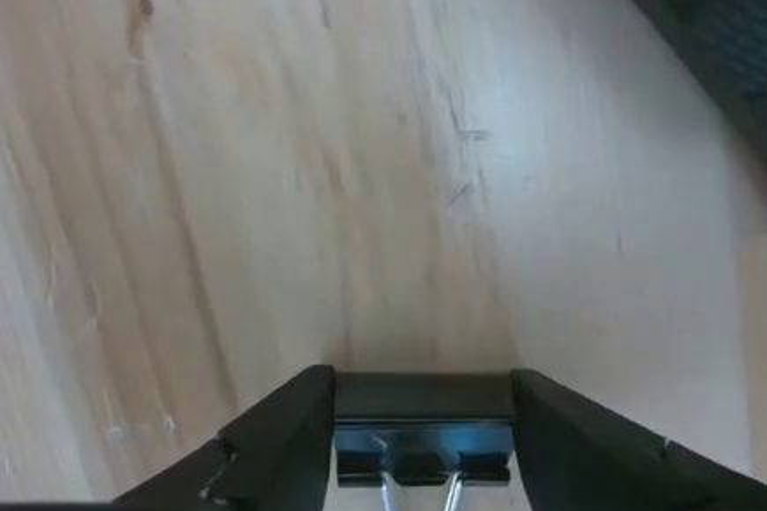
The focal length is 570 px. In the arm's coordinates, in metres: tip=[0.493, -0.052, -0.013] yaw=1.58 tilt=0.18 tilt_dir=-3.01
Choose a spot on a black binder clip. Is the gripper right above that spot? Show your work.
Black binder clip: pixel (424, 427)
Going straight down, the gripper lands at: (423, 388)
Gap right in the image ~ -0.001 m
Gap up in the image ~ 0.000 m
Image right, in the arm's axes = (cos(yaw), sin(yaw)) = (cos(1.58), sin(1.58)) = (-0.009, 1.000)
Image up, in the arm's axes = (-sin(yaw), cos(yaw)) = (-1.000, -0.009)
Move = gap right * image right + gap up * image up = -0.001 * (-0.009, 1.000) + 0.000 * (-1.000, -0.009) = (0.000, -0.001) m
Goal = tip + move = (0.493, -0.052) + (0.000, -0.001) = (0.493, -0.053) m
Distance to move = sqrt(0.000**2 + (-0.001)**2) = 0.001 m
Lined up (within 0.02 m)? 0.001 < 0.02, so yes
